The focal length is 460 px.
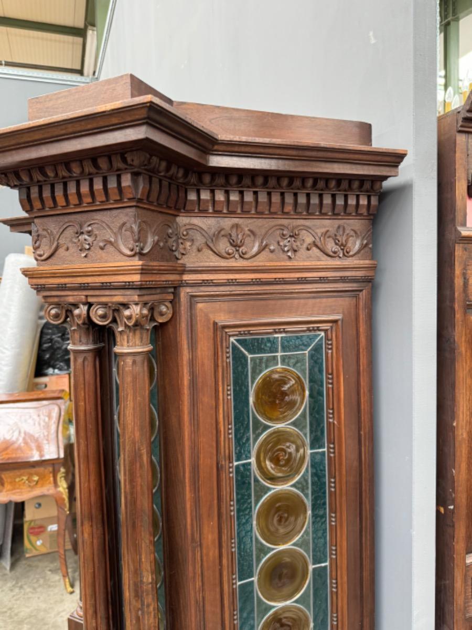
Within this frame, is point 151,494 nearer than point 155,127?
No

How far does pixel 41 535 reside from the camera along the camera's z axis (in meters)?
2.32

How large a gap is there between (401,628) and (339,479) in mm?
316

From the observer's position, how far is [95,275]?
0.69 meters

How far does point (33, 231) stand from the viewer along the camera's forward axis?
2.48 feet

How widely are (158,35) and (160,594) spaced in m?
2.46

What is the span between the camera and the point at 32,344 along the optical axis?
245cm

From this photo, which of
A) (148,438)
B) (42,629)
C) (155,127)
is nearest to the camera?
(155,127)

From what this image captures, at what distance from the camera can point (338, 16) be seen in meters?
1.01

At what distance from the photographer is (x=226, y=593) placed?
2.71 ft

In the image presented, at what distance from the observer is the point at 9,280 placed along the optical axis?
2393mm

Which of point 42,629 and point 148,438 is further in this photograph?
point 42,629

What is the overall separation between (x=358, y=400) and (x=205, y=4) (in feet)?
5.33

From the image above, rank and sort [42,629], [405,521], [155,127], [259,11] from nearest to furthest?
[155,127], [405,521], [259,11], [42,629]

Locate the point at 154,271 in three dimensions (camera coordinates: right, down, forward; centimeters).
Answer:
(-12, -7, 69)

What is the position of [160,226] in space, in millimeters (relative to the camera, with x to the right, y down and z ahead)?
(-118, -140, 718)

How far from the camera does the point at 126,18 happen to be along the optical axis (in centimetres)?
289

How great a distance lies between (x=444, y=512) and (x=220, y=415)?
0.50 m

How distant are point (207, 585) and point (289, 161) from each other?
745 millimetres

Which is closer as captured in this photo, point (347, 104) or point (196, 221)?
point (196, 221)

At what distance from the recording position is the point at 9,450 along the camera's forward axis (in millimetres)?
1917

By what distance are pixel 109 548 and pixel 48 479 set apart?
1.37 meters

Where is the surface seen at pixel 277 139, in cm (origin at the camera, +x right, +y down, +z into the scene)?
(7, -28, 74)
